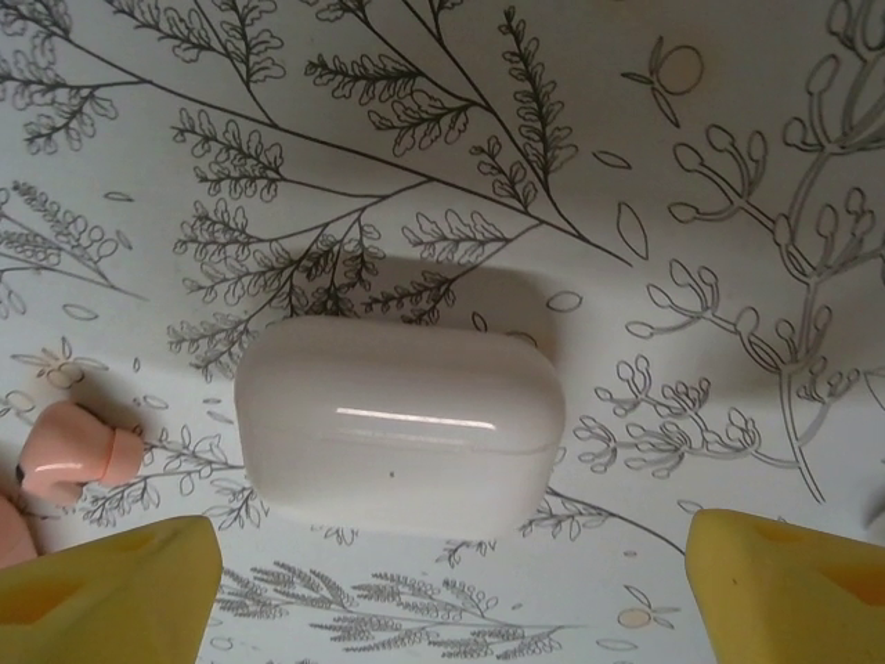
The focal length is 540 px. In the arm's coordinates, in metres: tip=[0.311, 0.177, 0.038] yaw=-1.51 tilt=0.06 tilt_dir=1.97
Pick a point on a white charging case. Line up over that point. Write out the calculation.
White charging case: pixel (398, 422)
Where the gripper would land: (454, 513)
Gap right in the picture ≈ -0.009 m
Gap up in the picture ≈ 0.021 m
Picture right, in the arm's axes = (cos(yaw), sin(yaw)) = (cos(-1.51), sin(-1.51)) = (0.061, -0.998)
Picture up, in the arm's axes = (-sin(yaw), cos(yaw)) = (0.998, 0.061)
Move = gap right × picture right + gap up × picture up = -0.009 × (0.061, -0.998) + 0.021 × (0.998, 0.061) = (0.020, 0.010) m
Goal = tip + move = (0.311, 0.177) + (0.020, 0.010) = (0.331, 0.187) m
Distance to move = √(0.020² + 0.010²) = 0.022 m
Already lined up (within 0.02 m)? 0.022 ≥ 0.02, so no
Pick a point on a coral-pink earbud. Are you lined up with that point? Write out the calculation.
Coral-pink earbud: pixel (76, 461)
Where the gripper would land: (454, 513)
Gap right in the picture ≈ -0.077 m
Gap up in the picture ≈ 0.003 m
Picture right, in the arm's axes = (cos(yaw), sin(yaw)) = (cos(-1.51), sin(-1.51)) = (0.061, -0.998)
Picture up, in the arm's axes = (-sin(yaw), cos(yaw)) = (0.998, 0.061)
Move = gap right × picture right + gap up × picture up = -0.077 × (0.061, -0.998) + 0.003 × (0.998, 0.061) = (-0.002, 0.077) m
Goal = tip + move = (0.311, 0.177) + (-0.002, 0.077) = (0.309, 0.254) m
Distance to move = √((-0.002)² + 0.077²) = 0.077 m
Lined up (within 0.02 m)? 0.077 ≥ 0.02, so no
